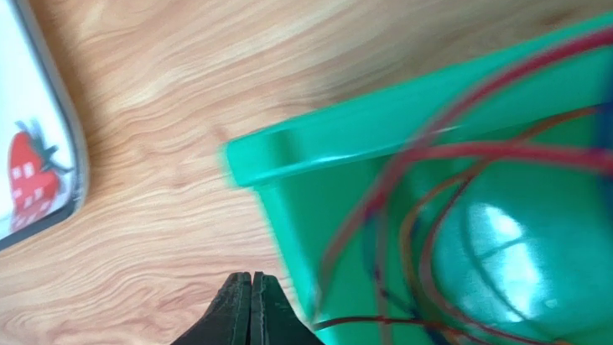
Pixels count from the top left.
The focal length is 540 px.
[INFO] the point at (401, 295) to the point at (493, 339) straight line (centimetres): 3.1
[INFO] the point at (118, 48) distance from viewpoint (centimetres): 24.3
[INFO] the point at (23, 179) z distance from camera (centimetres): 32.3
